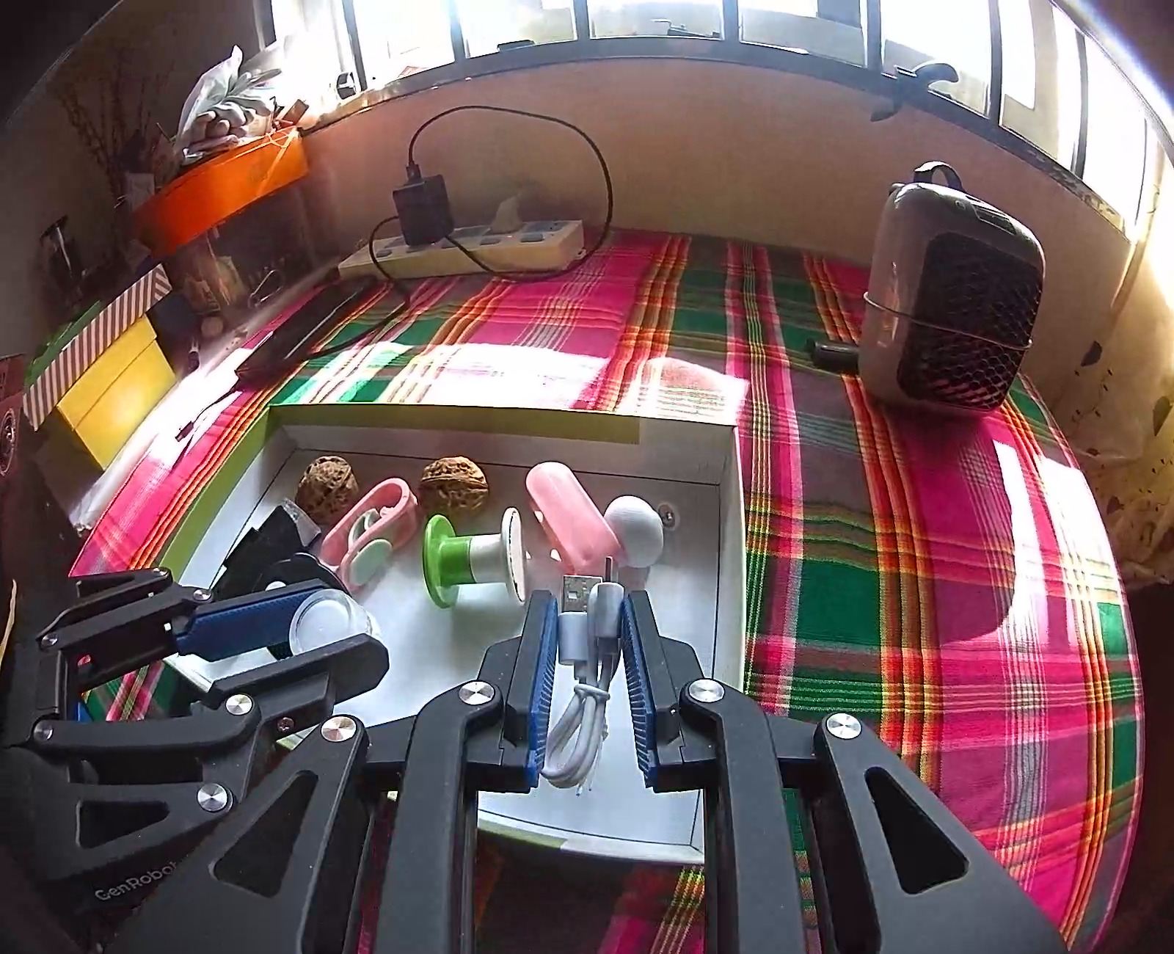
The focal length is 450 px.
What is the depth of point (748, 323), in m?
0.281
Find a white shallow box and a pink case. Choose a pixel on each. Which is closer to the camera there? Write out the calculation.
White shallow box: pixel (682, 465), depth ≈ 18.3 cm
Pink case: pixel (572, 521), depth ≈ 15.5 cm
Depths: 15.5 < 18.3
Answer: pink case
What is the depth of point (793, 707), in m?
0.128
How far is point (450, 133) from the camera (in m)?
0.364
